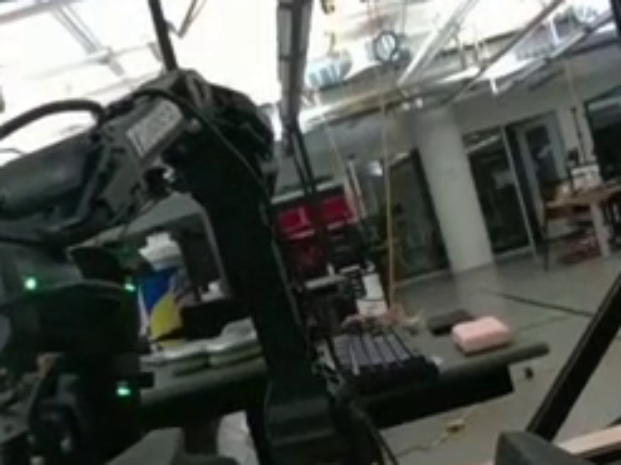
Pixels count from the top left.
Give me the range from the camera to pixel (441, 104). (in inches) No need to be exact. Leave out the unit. 178
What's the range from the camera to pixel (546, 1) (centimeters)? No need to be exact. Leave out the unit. 451
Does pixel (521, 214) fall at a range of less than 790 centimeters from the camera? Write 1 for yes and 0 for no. 1
